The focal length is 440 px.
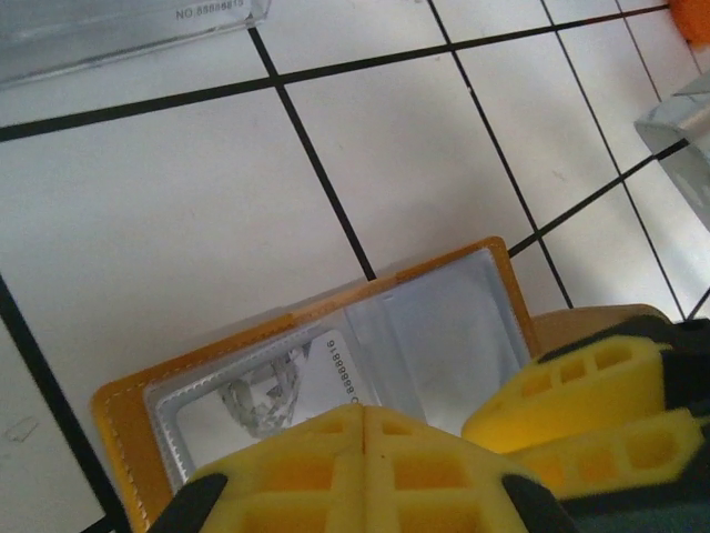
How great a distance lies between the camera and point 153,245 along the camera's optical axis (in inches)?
4.90

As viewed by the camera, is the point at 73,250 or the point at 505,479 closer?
the point at 505,479

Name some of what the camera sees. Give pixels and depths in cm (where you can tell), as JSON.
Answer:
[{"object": "clear plastic box", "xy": [112, 27]}, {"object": "silver VIP credit card", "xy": [301, 379], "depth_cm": 13.2}]

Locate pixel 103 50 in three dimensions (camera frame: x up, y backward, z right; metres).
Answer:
(0.063, -0.125, -0.072)

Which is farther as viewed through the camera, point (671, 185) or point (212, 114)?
point (671, 185)

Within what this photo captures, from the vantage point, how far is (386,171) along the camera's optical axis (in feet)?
0.57

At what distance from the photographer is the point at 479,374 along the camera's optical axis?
17.1 cm

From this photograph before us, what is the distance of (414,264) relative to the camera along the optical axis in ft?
0.56

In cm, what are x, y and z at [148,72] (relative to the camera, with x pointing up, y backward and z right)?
(6.0, -13.3, -6.3)

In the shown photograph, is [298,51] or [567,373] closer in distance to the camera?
[567,373]

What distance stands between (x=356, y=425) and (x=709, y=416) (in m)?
0.08

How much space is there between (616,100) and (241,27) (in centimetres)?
25.1

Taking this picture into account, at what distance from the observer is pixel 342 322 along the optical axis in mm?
146

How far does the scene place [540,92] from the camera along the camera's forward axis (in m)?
0.24

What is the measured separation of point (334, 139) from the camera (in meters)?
0.16

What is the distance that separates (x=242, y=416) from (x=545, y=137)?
0.21 m

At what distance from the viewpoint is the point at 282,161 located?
15.1 cm

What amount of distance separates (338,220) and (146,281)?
0.219ft
